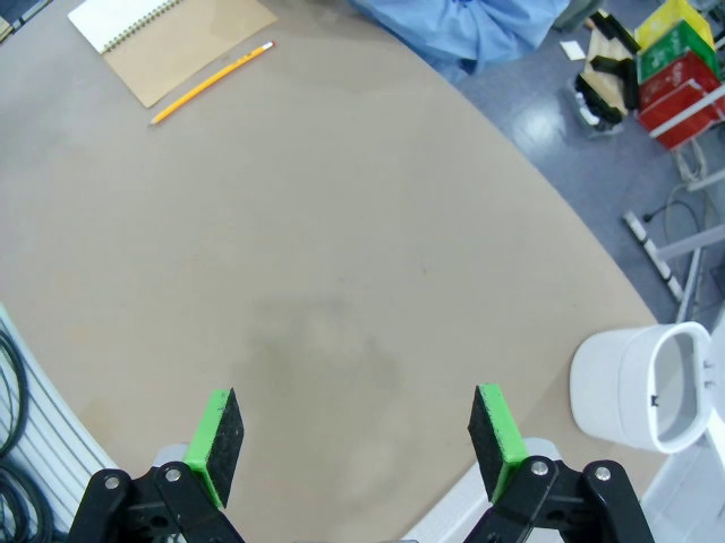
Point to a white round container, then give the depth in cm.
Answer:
[650,385], 31.0 cm

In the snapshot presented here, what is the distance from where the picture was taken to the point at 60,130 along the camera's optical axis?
396mm

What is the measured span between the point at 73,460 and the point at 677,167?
2.589 m

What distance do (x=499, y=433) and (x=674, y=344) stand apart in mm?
424

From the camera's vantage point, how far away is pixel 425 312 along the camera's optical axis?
42.9cm

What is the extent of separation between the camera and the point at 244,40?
0.446 m

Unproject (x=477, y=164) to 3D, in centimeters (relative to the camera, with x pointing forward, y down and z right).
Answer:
(46.6, -14.0, 13.7)

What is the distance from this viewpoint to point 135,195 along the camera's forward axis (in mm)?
401

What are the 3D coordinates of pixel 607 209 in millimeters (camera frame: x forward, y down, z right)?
(1540, -309, 1058)

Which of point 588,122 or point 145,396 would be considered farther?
point 588,122

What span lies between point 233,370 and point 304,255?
0.452ft

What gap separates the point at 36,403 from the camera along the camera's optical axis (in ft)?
1.521

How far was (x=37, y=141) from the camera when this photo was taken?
0.389 m

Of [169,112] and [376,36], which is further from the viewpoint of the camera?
[376,36]

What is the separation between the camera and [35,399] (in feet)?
1.522

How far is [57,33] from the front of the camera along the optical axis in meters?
0.412

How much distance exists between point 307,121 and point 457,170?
182mm

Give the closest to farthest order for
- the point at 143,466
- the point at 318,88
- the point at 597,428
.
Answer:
the point at 143,466 < the point at 597,428 < the point at 318,88
